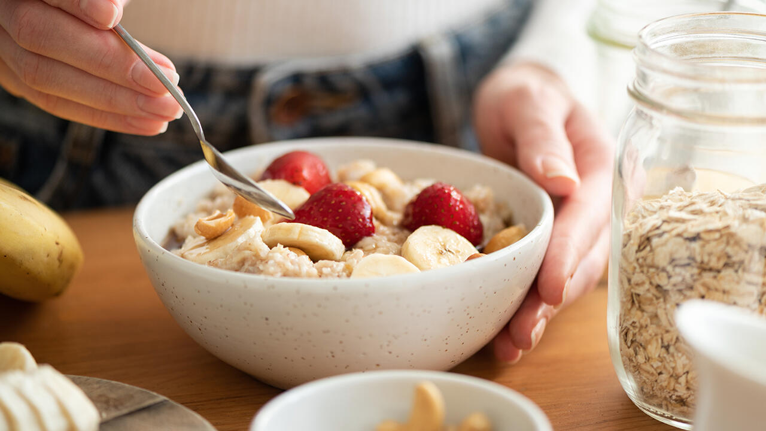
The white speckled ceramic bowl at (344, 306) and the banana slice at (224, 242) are 63 mm apart.
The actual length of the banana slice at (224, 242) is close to 30 mm.
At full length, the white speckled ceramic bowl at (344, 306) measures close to 127 mm.
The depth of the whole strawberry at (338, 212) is 380 mm.
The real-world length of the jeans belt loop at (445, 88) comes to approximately 62 mm.
